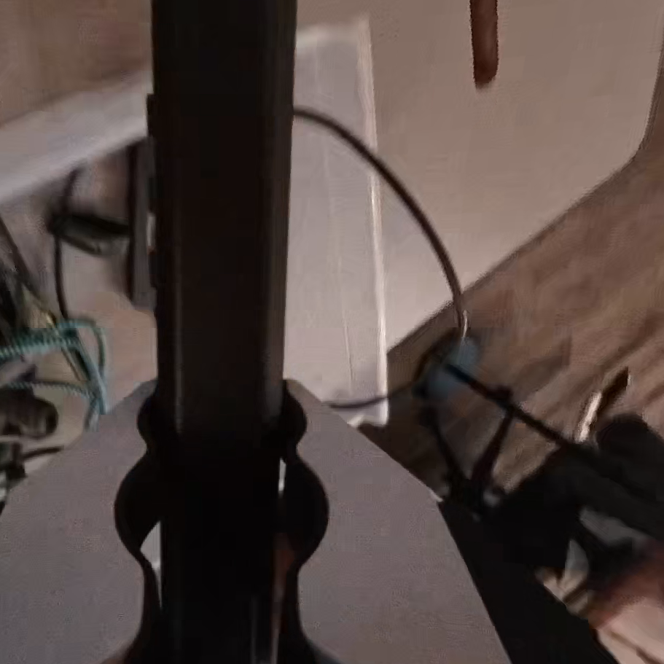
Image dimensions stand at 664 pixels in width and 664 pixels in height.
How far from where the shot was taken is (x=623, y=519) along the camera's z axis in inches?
63.36

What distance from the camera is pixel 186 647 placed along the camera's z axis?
10.8 centimetres

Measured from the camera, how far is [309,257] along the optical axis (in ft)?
1.032

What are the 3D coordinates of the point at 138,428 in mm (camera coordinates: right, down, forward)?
(-38, 19, 106)

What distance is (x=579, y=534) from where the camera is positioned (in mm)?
1635

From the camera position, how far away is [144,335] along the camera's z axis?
0.343 metres

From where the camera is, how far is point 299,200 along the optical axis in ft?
0.970

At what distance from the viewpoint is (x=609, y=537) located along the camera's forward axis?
163.2cm

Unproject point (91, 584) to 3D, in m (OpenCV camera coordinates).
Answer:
(-0.033, 0.034, 0.070)

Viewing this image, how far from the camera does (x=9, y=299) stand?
277mm

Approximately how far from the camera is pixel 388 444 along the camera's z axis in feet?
6.461
